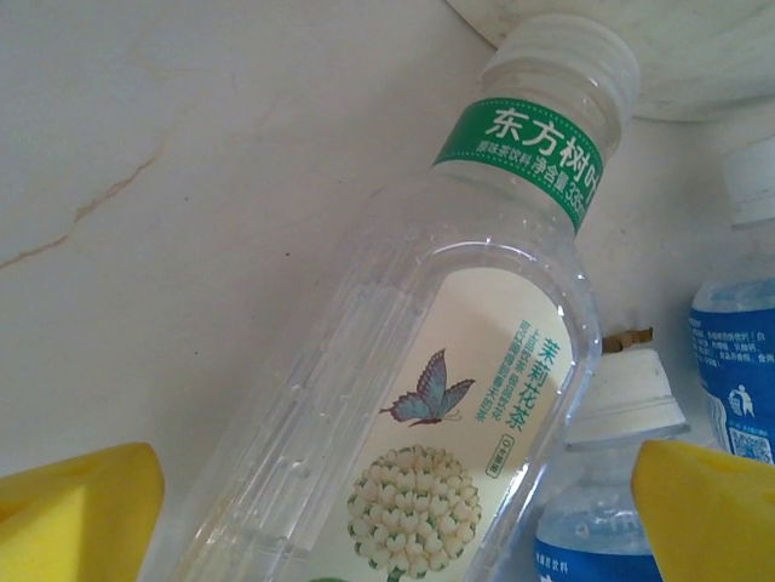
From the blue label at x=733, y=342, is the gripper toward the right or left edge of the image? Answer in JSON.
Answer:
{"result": "left"}
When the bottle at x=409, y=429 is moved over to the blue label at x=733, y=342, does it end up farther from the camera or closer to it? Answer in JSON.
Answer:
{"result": "farther"}
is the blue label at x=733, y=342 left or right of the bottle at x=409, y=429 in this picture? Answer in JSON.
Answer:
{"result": "right"}
